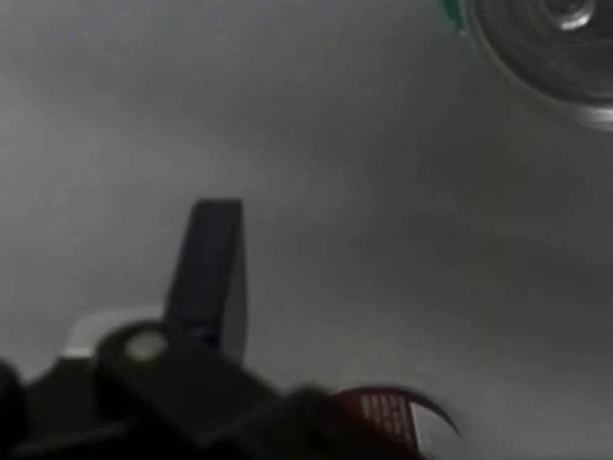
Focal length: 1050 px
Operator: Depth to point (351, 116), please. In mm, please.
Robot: 278 millimeters.
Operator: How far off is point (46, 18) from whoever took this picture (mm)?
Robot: 260 millimeters.
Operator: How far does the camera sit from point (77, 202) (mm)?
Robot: 288 millimeters.
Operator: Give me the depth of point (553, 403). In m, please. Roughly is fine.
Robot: 0.33 meters.
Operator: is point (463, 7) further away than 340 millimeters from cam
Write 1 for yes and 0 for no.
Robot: 0
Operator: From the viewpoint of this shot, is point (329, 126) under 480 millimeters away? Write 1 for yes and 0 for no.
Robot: 1
